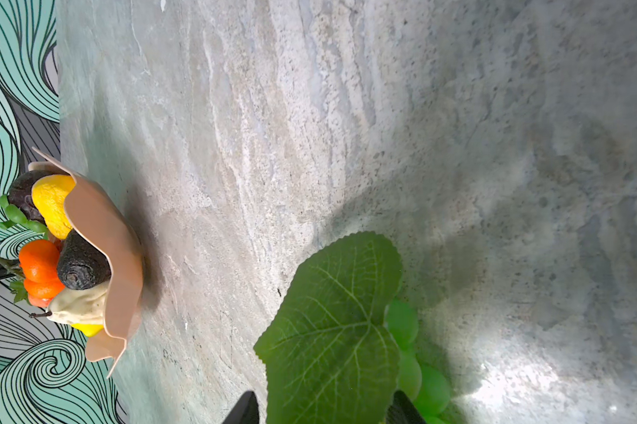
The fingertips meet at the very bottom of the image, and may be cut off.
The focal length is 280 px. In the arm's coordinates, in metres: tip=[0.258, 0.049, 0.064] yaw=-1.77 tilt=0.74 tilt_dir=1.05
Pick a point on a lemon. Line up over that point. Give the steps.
Lemon: at (52, 187)
Spot straight below the gripper: (317, 406)
Offset right in the picture ≈ -0.330 m
Offset up in the picture ≈ 0.054 m
Picture right, in the arm's axes = (cos(yaw), sin(yaw)) = (cos(-1.77), sin(-1.77)) = (-0.198, -0.980)
Picture up, in the arm's axes = (-sin(yaw), cos(yaw)) = (0.980, -0.198)
Move = offset right × picture right + offset up × picture up = -0.330 × (-0.198, -0.980) + 0.054 × (0.980, -0.198) = (0.118, 0.313) m
Target = tip + move = (0.258, 0.049) + (0.118, 0.313) = (0.376, 0.362) m
Distance to move = √(0.118² + 0.313²) = 0.335 m
Lined up before moving (within 0.02 m)? 0.335 ≥ 0.02, so no
